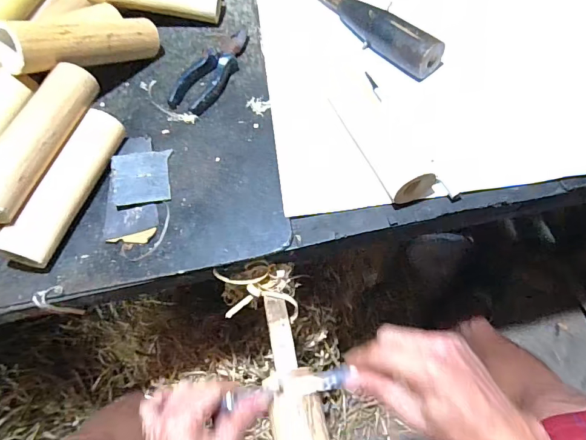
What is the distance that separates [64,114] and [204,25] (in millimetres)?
269

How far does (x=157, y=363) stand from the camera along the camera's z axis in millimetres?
740

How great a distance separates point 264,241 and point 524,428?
27.3 cm

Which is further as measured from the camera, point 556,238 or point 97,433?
point 556,238

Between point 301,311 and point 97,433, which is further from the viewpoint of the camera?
point 301,311

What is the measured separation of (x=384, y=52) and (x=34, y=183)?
1.447 ft

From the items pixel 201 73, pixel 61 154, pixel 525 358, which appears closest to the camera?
pixel 61 154

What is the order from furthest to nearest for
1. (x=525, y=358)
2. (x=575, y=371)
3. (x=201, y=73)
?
(x=575, y=371), (x=525, y=358), (x=201, y=73)

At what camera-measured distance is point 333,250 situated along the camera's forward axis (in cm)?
75.9

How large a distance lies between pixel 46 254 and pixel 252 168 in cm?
22.7

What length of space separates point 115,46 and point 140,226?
0.780ft

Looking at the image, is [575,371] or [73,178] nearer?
[73,178]

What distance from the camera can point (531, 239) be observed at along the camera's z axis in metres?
0.951

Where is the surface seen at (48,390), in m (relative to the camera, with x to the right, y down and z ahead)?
(-0.485, 0.336, 0.829)

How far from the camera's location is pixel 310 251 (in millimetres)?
734

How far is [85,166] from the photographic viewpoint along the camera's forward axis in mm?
447

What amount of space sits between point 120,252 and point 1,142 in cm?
16.8

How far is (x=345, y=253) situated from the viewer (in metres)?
0.788

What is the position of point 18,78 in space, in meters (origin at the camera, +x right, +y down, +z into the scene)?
(-0.303, -0.158, 0.447)

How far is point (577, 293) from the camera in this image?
0.902 m

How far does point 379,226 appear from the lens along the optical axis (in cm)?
41.4

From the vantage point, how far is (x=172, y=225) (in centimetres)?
43.8

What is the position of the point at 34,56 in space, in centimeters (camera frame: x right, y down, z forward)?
(-27.4, -17.5, 42.8)
